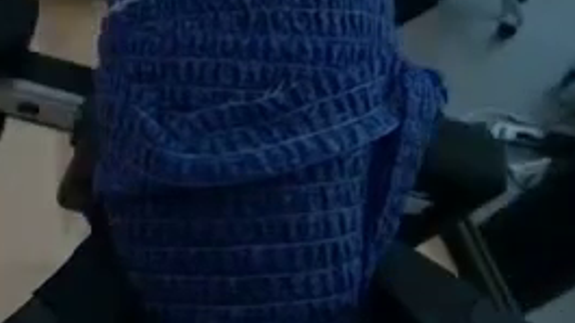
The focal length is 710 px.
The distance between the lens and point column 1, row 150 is 39.9 centimeters.
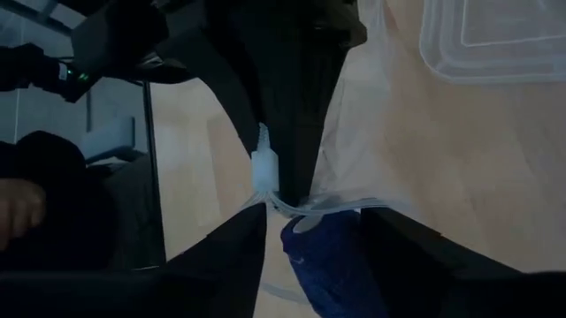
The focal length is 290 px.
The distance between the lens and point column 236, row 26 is 10.5 centimeters.
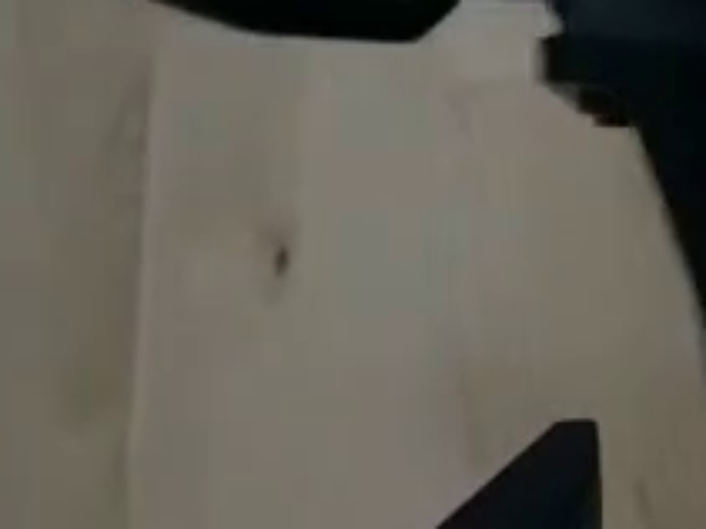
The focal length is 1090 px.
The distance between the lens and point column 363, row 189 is 31.5 centimeters.
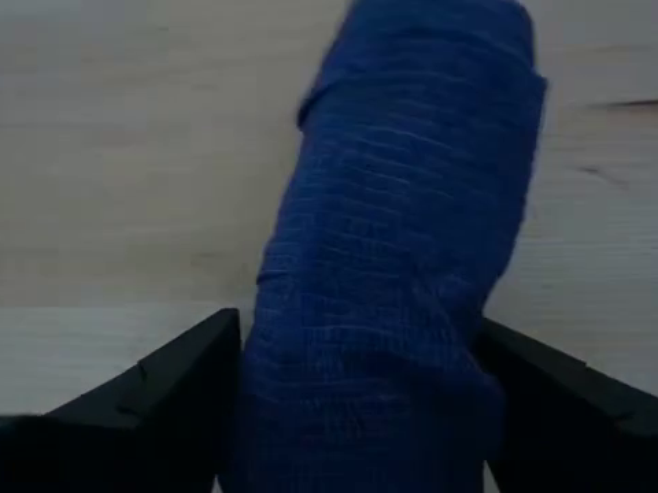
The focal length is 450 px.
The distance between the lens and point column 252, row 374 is 7.8 centimeters.
